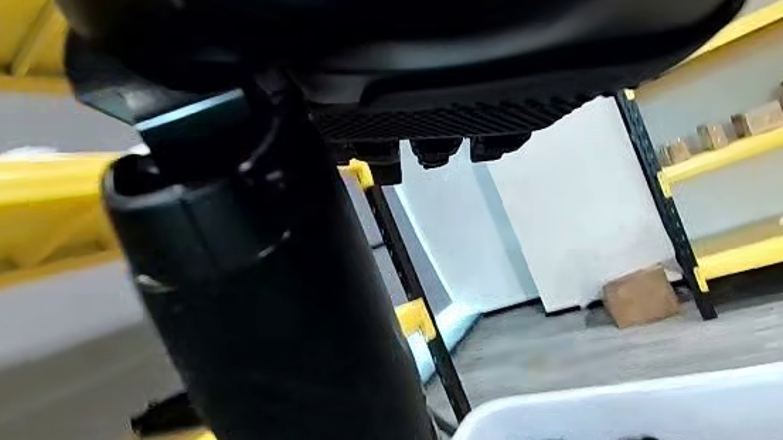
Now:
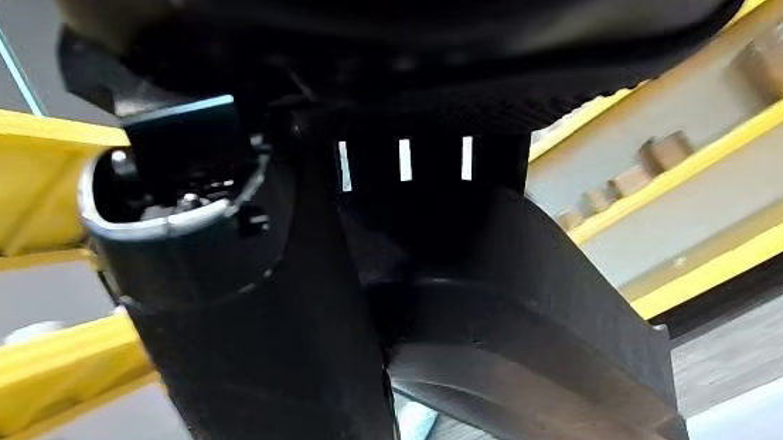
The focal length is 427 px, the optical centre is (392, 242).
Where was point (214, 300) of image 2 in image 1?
on the gripper
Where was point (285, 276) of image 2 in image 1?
on the gripper
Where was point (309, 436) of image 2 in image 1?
on the gripper
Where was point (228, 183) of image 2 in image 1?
moved
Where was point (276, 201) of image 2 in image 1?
on the gripper
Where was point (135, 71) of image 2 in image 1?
on the gripper
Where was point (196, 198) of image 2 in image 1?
moved
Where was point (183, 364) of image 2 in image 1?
on the gripper
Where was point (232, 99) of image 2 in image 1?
on the gripper
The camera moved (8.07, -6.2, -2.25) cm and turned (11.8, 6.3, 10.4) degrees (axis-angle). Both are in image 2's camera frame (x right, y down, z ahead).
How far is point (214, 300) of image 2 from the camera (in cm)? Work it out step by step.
Same point in image 1: it moves with the camera, so can't triangulate
Depth: about 5.6 cm
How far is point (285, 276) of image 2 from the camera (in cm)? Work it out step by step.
Same point in image 1: it moves with the camera, so can't triangulate
Depth: about 5.6 cm
